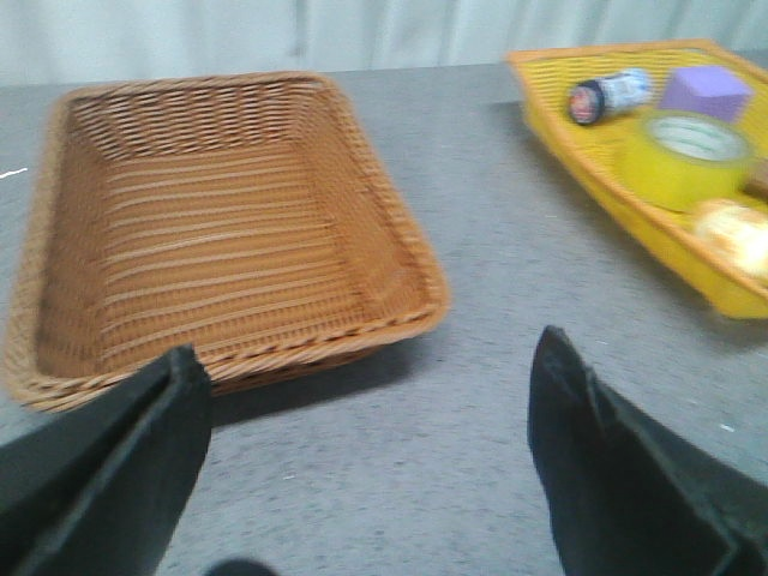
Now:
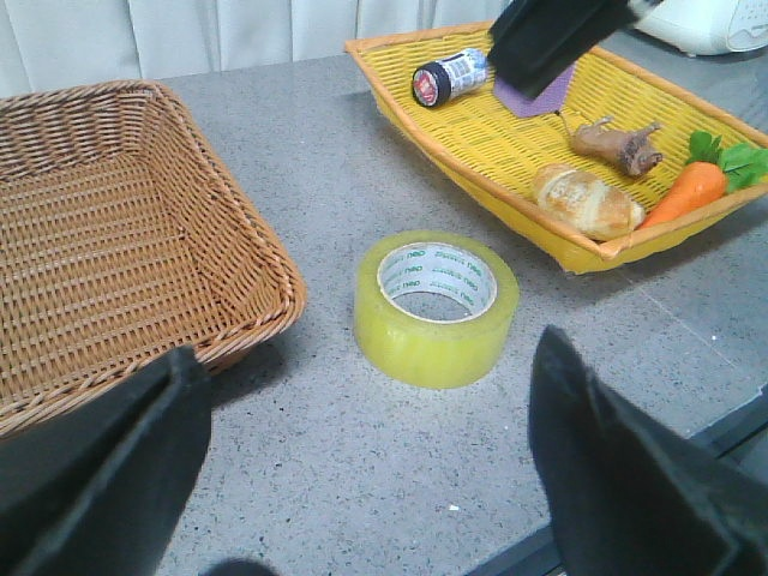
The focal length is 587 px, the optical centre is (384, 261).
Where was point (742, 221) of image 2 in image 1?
out of view
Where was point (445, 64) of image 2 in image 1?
[607, 82]
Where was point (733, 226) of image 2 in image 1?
out of view
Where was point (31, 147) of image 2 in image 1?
[206, 124]
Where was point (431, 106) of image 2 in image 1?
[586, 123]
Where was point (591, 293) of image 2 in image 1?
[745, 344]
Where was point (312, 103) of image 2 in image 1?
[460, 109]
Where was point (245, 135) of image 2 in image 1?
[393, 133]
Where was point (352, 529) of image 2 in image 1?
[467, 541]
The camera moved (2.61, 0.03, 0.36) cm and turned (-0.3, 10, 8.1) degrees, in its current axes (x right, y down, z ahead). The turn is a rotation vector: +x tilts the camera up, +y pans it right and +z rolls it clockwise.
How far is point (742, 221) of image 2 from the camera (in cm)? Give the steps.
Match in image 1: out of view, so can't triangulate
Depth ~ 56.5 cm
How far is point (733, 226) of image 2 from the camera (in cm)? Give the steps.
Match in image 1: out of view, so can't triangulate
Depth ~ 55.7 cm
